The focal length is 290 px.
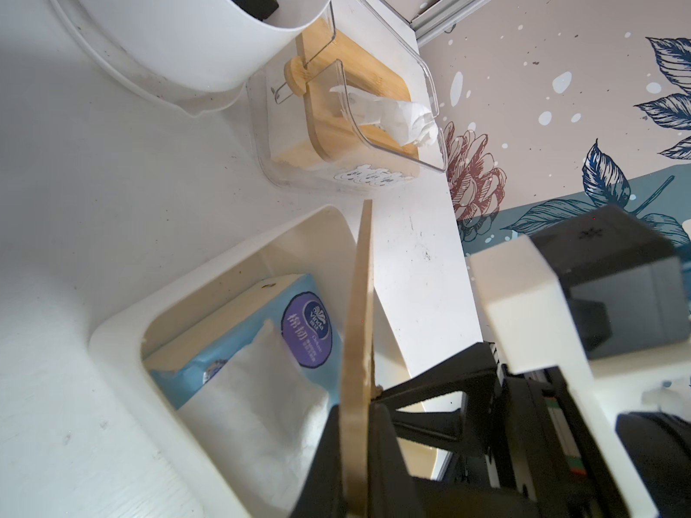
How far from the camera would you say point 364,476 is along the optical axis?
0.064 meters

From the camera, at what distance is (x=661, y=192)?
480 millimetres

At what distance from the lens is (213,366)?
14.2 centimetres

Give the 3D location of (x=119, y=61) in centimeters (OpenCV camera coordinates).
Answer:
(-13.3, -11.0, 17.9)

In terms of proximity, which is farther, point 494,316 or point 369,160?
point 369,160

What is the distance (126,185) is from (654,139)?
29.37 inches

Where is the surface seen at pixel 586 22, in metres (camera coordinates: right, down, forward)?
(0.436, -0.401, 0.492)

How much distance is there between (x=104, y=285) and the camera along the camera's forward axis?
0.172 m

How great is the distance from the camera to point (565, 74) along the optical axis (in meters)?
0.525

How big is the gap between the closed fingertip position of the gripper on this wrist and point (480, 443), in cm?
8.9

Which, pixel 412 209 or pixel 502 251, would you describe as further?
pixel 412 209

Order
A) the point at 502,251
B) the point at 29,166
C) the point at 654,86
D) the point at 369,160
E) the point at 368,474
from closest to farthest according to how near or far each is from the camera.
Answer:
the point at 368,474 < the point at 502,251 < the point at 29,166 < the point at 369,160 < the point at 654,86

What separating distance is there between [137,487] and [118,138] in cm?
19.1

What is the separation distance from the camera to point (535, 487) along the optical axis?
0.322ft

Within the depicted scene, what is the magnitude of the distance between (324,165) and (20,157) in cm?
17.1

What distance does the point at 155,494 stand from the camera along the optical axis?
0.176 meters

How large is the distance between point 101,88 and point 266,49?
0.104 metres

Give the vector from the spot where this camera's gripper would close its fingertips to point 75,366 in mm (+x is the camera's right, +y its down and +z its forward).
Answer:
(-144, 3, 63)

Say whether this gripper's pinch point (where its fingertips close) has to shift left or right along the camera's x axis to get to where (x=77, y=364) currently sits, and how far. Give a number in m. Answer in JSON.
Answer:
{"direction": "left", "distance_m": 0.144}

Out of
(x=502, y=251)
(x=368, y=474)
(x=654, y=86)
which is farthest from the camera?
(x=654, y=86)

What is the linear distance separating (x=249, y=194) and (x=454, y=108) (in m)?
0.602

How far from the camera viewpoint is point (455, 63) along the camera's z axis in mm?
642

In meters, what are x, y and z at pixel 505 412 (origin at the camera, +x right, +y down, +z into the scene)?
(0.073, 0.066, 0.131)

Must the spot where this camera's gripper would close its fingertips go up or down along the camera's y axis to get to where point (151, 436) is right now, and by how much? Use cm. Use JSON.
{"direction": "down", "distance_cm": 4.7}

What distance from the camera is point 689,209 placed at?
46.3 cm

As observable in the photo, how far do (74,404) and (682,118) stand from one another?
2.647 ft
